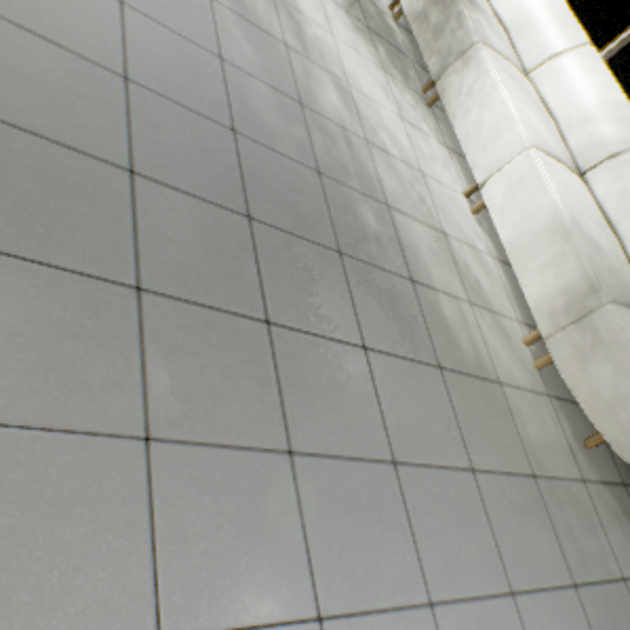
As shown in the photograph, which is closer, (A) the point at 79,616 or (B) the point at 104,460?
(A) the point at 79,616

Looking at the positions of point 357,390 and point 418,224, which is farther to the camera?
point 418,224

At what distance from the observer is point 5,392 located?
5.69 ft

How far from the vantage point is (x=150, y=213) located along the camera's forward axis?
238cm

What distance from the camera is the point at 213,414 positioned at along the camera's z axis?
2.11 m

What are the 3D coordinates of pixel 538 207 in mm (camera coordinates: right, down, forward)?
(1370, -657, 3925)

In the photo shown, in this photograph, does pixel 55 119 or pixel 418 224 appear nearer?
pixel 55 119

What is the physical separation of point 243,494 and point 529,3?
4.80m

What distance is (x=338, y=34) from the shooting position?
4462 mm

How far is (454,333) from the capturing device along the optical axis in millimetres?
3369

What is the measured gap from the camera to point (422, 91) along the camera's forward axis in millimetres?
5022

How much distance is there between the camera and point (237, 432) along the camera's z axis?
2.13 metres

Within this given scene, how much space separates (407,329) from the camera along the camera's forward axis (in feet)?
10.2

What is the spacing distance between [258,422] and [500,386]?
165 centimetres

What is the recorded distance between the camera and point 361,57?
4527 mm

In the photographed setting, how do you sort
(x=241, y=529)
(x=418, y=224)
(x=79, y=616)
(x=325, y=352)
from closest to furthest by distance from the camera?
(x=79, y=616)
(x=241, y=529)
(x=325, y=352)
(x=418, y=224)

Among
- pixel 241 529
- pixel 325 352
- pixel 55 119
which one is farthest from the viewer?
pixel 325 352

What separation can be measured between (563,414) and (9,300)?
296 centimetres

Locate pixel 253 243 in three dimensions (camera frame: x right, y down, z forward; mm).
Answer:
(-221, -287, 2675)

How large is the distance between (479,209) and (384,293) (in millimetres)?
1573

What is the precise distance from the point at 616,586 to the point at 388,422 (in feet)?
5.01

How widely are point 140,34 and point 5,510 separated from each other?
6.83 ft

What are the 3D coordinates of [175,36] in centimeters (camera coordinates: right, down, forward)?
(-61, -126, 309)
